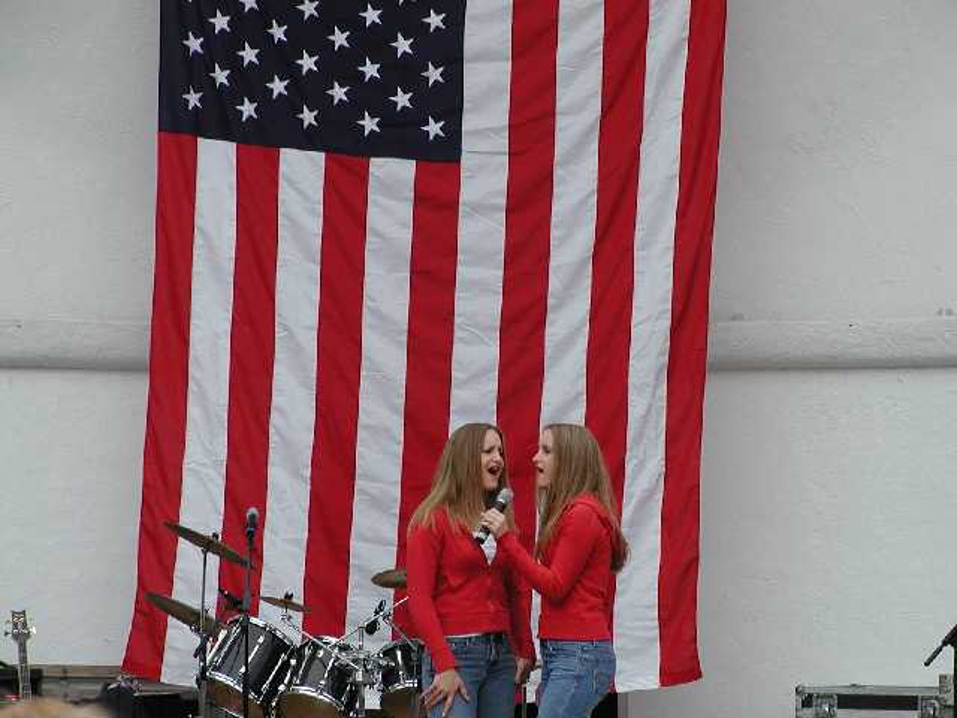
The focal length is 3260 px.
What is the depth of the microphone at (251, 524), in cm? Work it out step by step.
Opposite edges: (252, 506), (250, 542)
Real size across the view ≈ 15.6 cm
Size in the image = √((252 - 250)² + (542 - 506)²) = 36 px
Distance = focal length · real size / size in the image = 3260 · 15.6 / 36 = 1412.7 cm
